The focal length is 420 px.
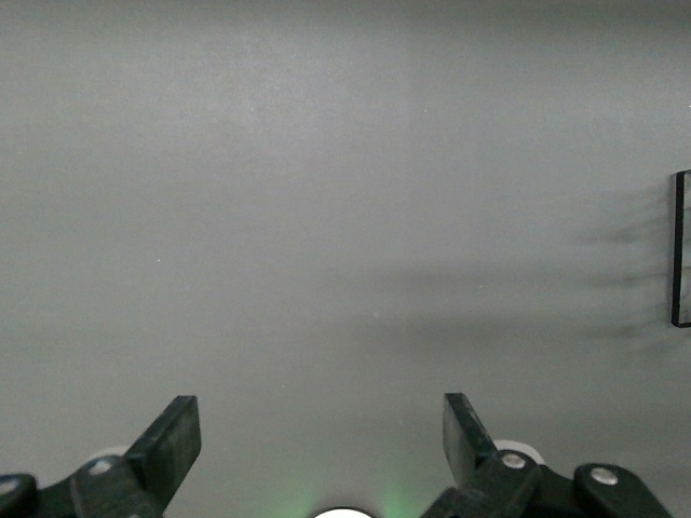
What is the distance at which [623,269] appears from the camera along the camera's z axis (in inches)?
23.46

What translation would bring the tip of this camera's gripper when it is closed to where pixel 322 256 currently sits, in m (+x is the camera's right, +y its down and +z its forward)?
(-0.027, -0.073, 0.432)

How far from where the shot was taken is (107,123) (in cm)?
55.9

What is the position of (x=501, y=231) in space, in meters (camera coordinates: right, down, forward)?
(0.214, -0.045, 0.585)

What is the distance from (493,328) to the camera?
2.025 ft

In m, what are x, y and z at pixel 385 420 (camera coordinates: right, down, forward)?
(0.058, 0.245, 0.654)

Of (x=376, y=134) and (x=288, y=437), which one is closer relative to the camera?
(x=376, y=134)

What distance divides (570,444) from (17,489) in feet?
2.442

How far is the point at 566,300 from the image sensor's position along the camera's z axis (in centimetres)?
60.7

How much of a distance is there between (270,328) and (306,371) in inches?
3.41

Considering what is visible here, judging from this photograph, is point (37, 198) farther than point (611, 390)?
No

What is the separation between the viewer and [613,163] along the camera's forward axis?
1.847 feet

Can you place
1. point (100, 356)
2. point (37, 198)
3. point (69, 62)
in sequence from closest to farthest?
point (69, 62) < point (37, 198) < point (100, 356)

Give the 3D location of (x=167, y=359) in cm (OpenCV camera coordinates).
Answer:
(-27.6, 14.7, 63.5)

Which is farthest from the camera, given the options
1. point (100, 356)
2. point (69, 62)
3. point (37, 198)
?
point (100, 356)

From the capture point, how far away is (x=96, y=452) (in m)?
0.673

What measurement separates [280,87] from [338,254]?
0.770ft

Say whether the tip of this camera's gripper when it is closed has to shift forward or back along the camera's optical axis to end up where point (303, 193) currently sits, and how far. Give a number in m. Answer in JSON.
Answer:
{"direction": "forward", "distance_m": 0.412}

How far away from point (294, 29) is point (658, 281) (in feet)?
2.013

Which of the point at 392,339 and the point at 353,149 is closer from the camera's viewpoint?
the point at 353,149

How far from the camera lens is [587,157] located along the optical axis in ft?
1.842

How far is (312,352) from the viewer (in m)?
0.629

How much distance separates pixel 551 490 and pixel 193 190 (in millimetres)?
567

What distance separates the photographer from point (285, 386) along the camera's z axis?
64.3 cm

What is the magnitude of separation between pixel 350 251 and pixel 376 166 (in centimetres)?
12.3

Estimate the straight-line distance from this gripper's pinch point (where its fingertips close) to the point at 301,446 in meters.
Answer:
0.556

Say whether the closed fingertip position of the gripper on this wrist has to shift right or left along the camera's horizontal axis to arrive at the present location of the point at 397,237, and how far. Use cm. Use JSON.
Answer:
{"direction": "right", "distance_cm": 7.9}
